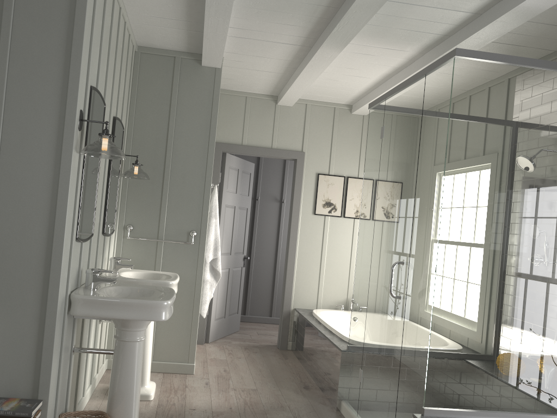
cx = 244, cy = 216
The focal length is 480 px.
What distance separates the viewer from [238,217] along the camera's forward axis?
572 centimetres

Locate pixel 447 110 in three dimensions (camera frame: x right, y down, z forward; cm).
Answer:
(106, -56, 251)

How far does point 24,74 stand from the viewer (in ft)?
7.72

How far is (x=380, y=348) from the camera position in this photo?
3080mm

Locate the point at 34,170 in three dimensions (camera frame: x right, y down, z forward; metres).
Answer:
(-1.03, -0.22, 2.35)

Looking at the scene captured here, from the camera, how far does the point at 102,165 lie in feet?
10.4

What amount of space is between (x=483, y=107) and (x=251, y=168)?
143 inches

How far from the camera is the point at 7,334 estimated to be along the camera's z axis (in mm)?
2341

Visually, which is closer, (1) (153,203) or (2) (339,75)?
(1) (153,203)

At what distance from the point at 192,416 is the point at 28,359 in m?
1.36

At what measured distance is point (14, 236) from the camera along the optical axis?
234 centimetres

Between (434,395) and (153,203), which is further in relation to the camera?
(153,203)

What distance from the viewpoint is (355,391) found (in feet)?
11.3

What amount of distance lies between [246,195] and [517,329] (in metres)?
3.75

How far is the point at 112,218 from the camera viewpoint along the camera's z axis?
3662 millimetres

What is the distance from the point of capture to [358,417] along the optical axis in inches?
131

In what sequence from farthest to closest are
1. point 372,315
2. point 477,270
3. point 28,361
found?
point 372,315 → point 477,270 → point 28,361

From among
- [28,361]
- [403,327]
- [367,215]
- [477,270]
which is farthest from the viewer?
[367,215]

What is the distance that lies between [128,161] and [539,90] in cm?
302

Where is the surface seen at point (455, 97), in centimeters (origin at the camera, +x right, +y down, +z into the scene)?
(109, -62, 250)

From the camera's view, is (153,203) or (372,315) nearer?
(372,315)

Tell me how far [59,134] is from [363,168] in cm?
379

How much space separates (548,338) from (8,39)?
3148mm
